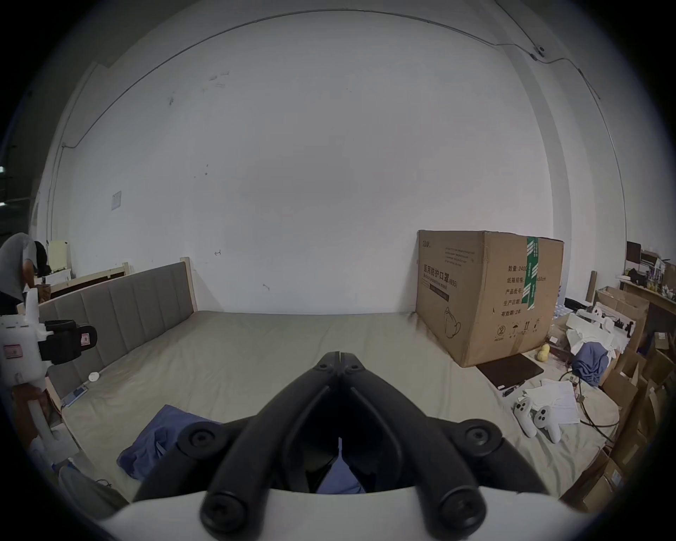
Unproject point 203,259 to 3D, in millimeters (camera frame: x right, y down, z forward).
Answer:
(-915, -81, 1168)

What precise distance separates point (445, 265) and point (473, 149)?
0.908 m

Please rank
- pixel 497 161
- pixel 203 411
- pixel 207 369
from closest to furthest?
pixel 203 411, pixel 207 369, pixel 497 161

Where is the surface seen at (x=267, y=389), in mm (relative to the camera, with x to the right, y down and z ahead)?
(-223, 377, 545)

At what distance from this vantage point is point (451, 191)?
1046mm

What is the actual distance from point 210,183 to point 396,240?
1250mm

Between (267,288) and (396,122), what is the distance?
4.323 feet

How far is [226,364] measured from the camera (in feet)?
2.140

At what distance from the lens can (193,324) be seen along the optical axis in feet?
3.208

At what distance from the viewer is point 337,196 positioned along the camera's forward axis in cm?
108.7

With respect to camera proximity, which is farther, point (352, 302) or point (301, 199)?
point (352, 302)

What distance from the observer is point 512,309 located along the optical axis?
54.8 centimetres

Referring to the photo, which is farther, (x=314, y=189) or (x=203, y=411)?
(x=314, y=189)

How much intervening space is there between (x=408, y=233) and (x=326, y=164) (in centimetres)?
62.2

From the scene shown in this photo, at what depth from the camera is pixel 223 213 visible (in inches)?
43.84

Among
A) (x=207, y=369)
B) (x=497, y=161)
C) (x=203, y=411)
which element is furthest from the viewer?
(x=497, y=161)

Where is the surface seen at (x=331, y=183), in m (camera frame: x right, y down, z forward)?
(-0.037, -0.498, 1.074)

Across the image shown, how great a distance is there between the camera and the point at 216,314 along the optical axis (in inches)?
45.80

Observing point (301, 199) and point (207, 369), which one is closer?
point (207, 369)

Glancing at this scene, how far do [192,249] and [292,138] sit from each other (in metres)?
0.995

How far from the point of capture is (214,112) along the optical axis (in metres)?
0.971

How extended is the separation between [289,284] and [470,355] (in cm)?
100.7

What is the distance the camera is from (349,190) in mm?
1078
